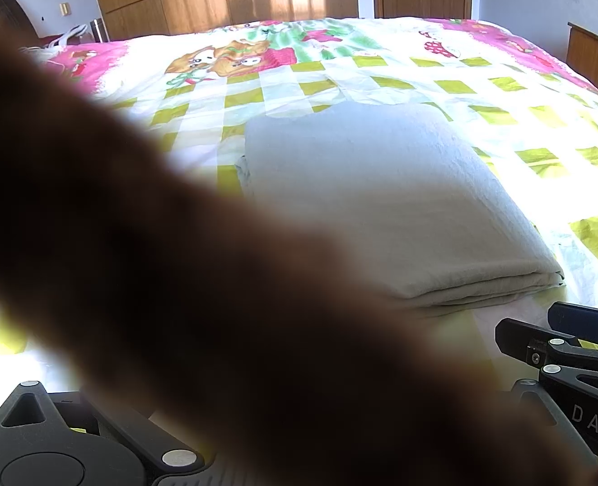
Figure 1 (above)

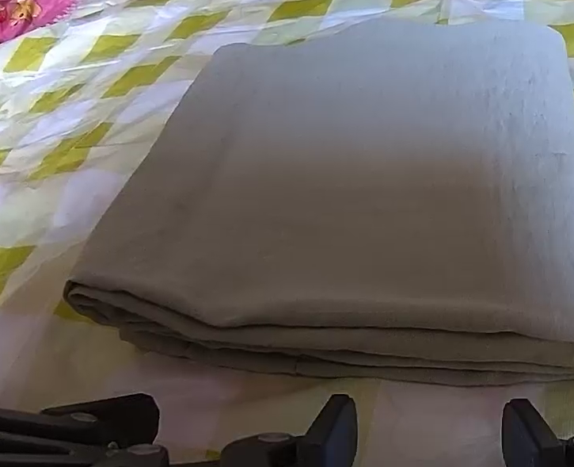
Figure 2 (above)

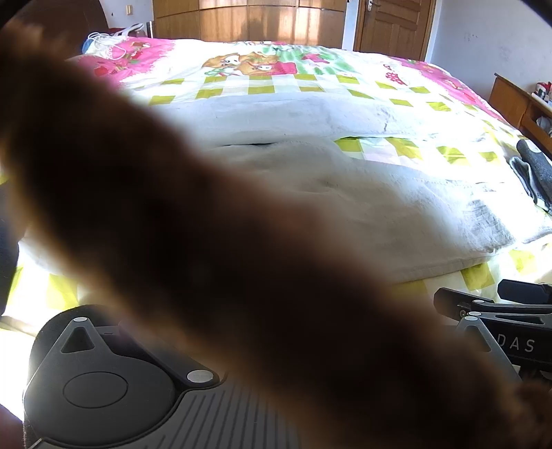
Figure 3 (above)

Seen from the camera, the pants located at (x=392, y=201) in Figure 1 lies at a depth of 8.8 inches.
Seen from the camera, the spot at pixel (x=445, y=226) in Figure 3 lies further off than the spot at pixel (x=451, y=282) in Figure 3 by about 1.9 inches.
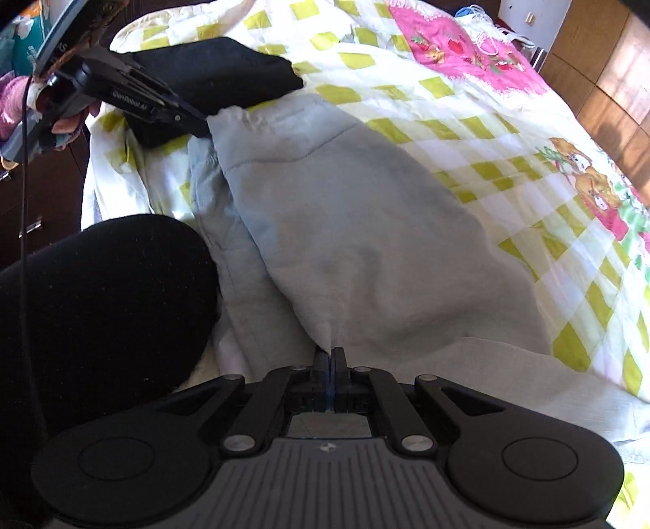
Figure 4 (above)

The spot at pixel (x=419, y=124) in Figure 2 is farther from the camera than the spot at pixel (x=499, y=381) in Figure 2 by 3.2 inches.
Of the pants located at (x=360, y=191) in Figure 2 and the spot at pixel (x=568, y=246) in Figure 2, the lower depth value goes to the spot at pixel (x=568, y=246) in Figure 2.
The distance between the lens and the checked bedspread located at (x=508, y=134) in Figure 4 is 17.4 inches.
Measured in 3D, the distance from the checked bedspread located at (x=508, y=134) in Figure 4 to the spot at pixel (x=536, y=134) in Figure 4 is 6.7 inches.
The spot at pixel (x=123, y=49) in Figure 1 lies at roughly 36.5 inches from the camera.
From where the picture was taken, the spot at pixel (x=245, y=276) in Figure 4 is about 8.2 inches away.
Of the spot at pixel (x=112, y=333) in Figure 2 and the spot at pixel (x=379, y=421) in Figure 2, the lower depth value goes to the spot at pixel (x=379, y=421) in Figure 2.
